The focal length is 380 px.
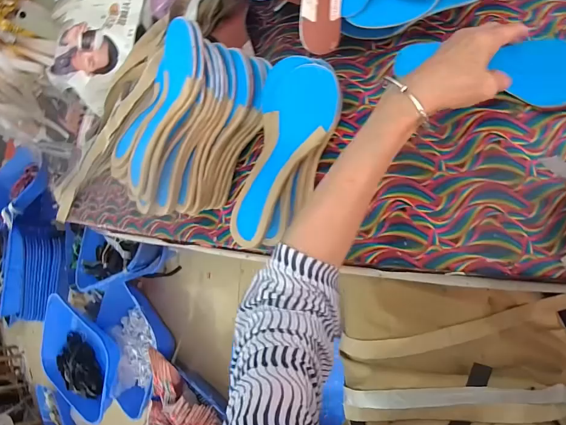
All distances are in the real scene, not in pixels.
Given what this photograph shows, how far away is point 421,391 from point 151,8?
31.60 inches

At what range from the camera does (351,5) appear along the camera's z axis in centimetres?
40.5

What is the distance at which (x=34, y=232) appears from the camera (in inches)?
73.96

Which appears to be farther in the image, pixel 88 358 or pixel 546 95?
pixel 88 358

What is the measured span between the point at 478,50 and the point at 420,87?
0.221ft

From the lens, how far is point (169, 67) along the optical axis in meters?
0.43

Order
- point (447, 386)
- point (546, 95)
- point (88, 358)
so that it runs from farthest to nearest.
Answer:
point (88, 358) → point (447, 386) → point (546, 95)

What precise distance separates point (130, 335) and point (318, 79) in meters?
1.58

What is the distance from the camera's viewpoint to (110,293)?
163.3cm

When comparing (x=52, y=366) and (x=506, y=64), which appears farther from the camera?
(x=52, y=366)

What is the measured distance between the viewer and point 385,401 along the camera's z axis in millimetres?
422

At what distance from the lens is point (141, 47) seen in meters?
0.63

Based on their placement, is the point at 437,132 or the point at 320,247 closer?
the point at 320,247

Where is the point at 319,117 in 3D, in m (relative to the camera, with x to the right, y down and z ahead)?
(0.039, -0.105, 0.405)

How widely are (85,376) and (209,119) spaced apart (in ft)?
5.38

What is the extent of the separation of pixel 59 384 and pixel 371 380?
181.1cm

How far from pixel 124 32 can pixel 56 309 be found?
149.6cm

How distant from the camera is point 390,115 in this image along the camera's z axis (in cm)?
28.6

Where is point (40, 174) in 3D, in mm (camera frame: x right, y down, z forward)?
(-1492, -228, 1905)

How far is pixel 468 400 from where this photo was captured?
36.3cm

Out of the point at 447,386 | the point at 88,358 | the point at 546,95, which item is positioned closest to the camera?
the point at 546,95

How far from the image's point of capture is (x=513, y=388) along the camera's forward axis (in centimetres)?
34.9

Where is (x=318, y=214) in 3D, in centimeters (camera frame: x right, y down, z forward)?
(2.9, 0.1, 30.9)
